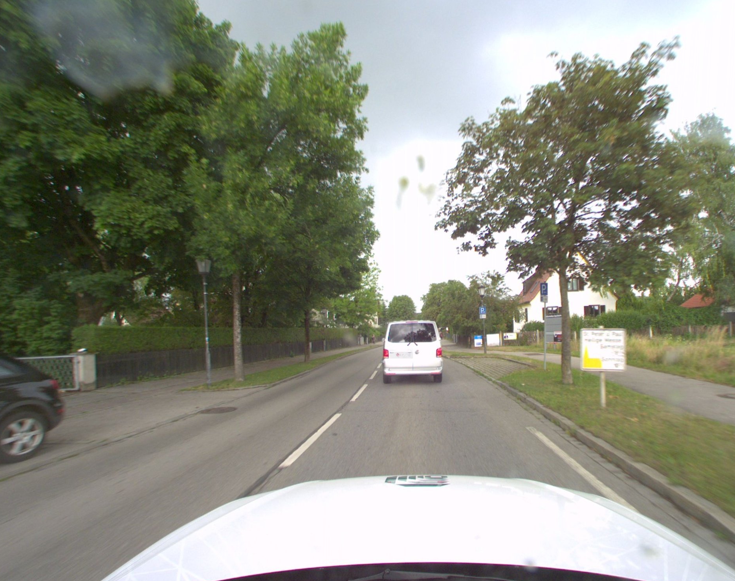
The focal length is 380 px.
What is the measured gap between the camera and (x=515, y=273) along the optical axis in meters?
11.5

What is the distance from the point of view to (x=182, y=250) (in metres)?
13.8

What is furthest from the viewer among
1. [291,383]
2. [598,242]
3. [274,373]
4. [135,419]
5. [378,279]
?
[378,279]

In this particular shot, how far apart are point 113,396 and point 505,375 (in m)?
11.5

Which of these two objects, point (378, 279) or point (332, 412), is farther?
point (378, 279)

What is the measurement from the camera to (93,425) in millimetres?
7832

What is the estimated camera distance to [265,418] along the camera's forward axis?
7.45 m

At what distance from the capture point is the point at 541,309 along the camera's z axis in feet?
116

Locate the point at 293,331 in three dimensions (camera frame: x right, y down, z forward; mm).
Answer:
(-5420, 3145, 29327)

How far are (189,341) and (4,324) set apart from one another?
5.67m

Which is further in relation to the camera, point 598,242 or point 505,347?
point 505,347

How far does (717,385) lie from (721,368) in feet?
7.10

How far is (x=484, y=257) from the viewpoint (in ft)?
37.0

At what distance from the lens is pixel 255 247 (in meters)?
11.1

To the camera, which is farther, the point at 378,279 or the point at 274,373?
the point at 378,279

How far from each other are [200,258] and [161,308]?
35.8 ft

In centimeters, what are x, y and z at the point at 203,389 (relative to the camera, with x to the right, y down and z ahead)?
(-510, 312, 1245)

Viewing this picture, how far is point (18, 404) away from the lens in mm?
5670

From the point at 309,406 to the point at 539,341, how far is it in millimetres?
23423

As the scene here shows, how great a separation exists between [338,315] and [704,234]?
40.2 meters

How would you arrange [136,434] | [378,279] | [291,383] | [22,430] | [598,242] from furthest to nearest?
[378,279] > [291,383] > [598,242] > [136,434] > [22,430]

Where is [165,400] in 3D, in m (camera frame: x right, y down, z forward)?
(-5.35, 2.95, 10.68)

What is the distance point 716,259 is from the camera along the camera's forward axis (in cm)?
2439
